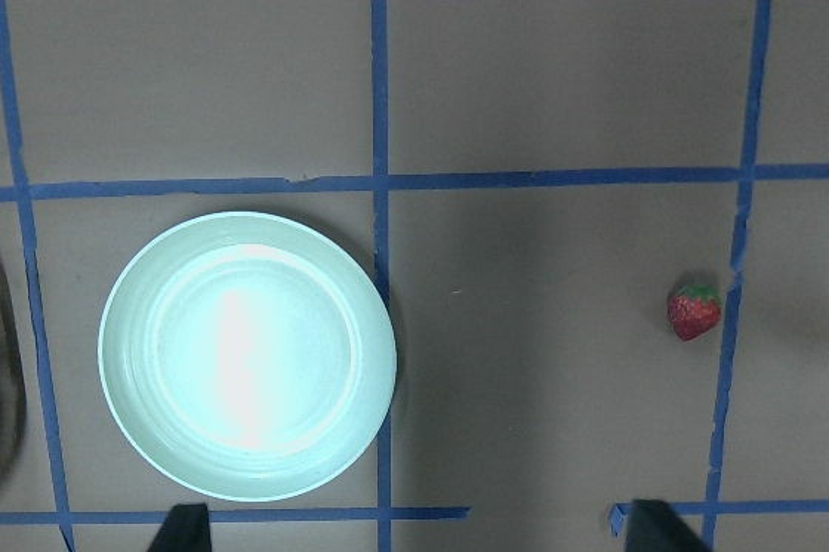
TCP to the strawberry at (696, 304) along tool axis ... 29.5 centimetres
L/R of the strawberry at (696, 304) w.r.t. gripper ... right
